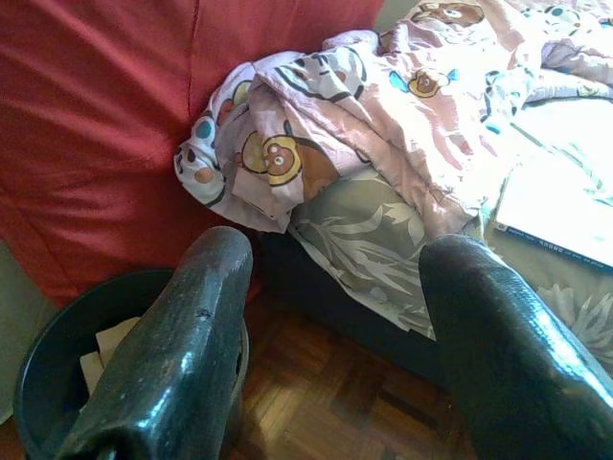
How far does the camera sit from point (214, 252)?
about 86 mm
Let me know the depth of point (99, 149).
about 485 mm
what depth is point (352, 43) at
about 735 mm
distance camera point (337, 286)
about 737 mm
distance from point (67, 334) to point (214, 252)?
about 621 mm
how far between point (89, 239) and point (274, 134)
about 306 mm
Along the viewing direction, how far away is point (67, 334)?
about 582 mm
